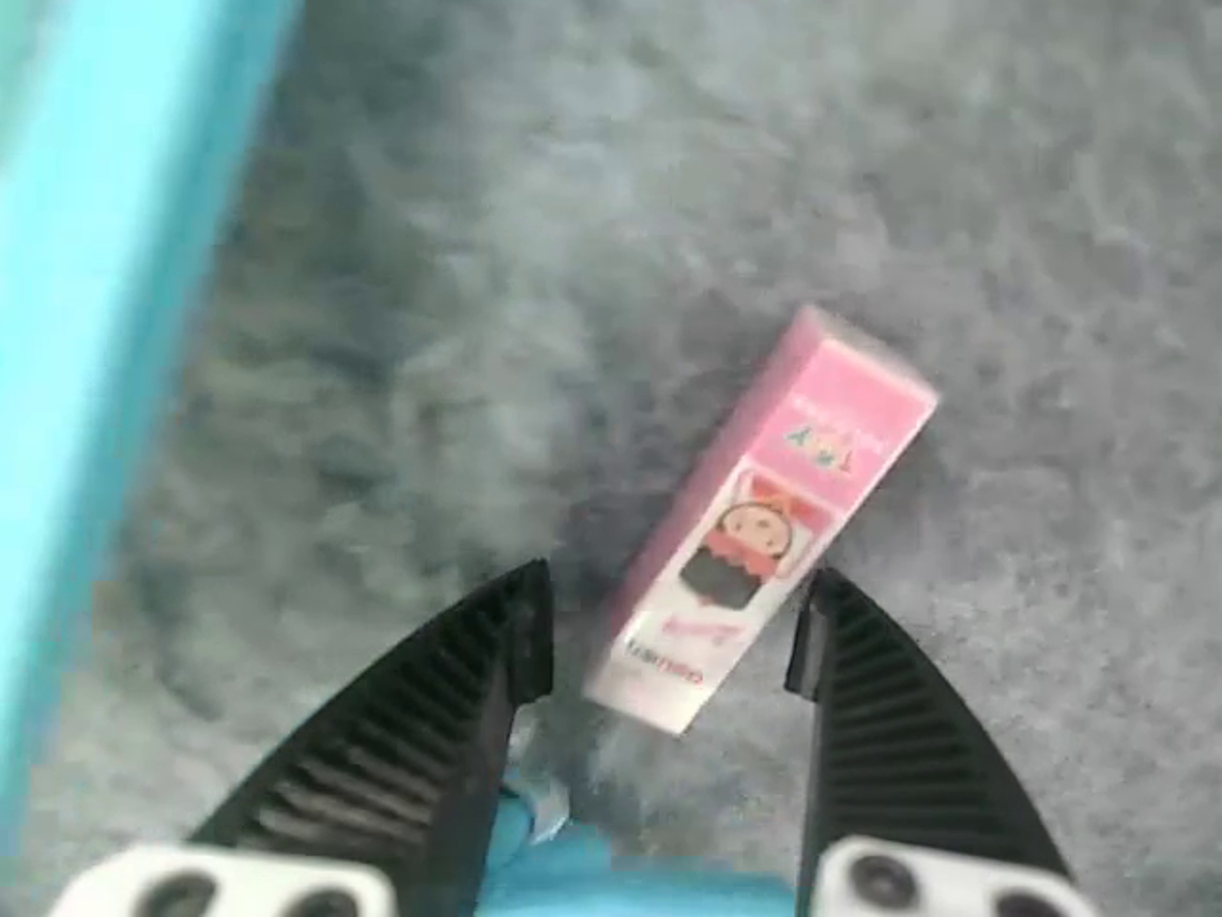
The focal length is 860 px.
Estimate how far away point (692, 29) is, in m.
0.104
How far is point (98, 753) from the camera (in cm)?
14.4
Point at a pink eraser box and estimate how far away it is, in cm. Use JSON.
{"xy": [833, 409], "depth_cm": 10.4}
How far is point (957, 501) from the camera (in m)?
0.127
